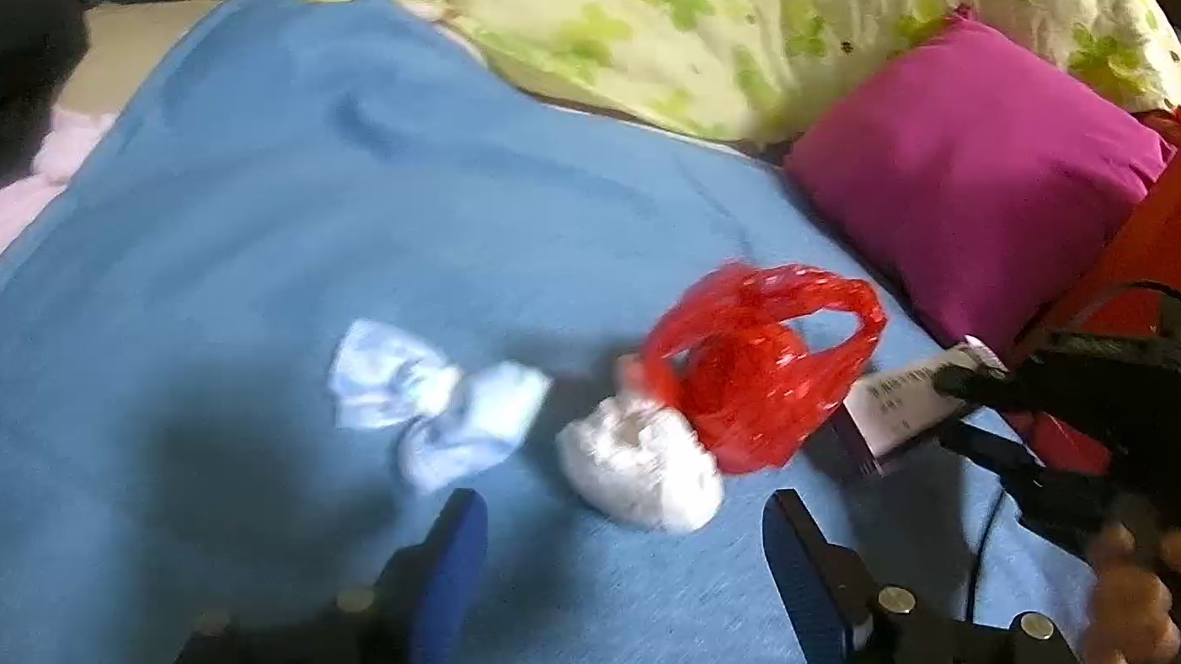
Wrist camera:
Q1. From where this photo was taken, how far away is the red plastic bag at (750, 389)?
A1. 16.2 cm

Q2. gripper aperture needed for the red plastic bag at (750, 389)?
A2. 6.8 cm

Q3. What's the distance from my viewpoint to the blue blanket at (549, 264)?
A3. 27.9 cm

